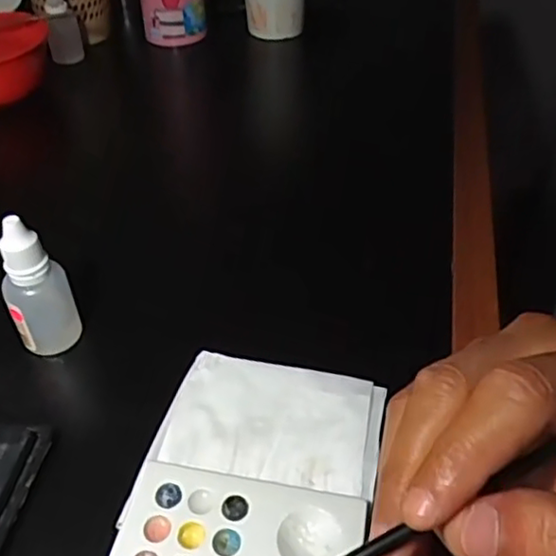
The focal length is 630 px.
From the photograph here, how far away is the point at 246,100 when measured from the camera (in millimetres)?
675

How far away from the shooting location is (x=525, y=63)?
1.030m

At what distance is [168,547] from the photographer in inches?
9.62

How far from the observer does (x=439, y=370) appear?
0.659 ft

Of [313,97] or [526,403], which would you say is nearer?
[526,403]

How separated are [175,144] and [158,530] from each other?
1.778ft

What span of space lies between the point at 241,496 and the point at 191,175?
540 millimetres

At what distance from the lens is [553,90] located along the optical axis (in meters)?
1.114

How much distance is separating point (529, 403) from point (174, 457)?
6.42 inches

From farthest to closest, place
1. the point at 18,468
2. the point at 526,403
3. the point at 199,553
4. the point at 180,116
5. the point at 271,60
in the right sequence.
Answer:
the point at 180,116 → the point at 271,60 → the point at 18,468 → the point at 199,553 → the point at 526,403

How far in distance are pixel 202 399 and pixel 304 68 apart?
16.69 inches

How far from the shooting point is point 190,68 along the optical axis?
2.150ft

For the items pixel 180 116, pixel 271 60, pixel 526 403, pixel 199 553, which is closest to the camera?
pixel 526 403

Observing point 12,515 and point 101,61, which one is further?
point 101,61

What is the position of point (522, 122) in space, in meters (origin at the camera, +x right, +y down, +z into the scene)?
(0.448, -0.286, 1.162)

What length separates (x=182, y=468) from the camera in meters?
0.271

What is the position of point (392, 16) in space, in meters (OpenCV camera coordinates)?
(0.166, -0.378, 0.904)

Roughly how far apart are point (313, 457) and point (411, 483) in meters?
0.098

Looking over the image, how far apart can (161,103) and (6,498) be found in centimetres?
51.5

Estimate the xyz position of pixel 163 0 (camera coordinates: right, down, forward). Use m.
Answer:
(-0.104, -0.253, 0.565)

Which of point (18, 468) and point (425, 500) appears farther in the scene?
point (18, 468)

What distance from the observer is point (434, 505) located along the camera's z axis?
17.4 centimetres

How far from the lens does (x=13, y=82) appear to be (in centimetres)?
50.8
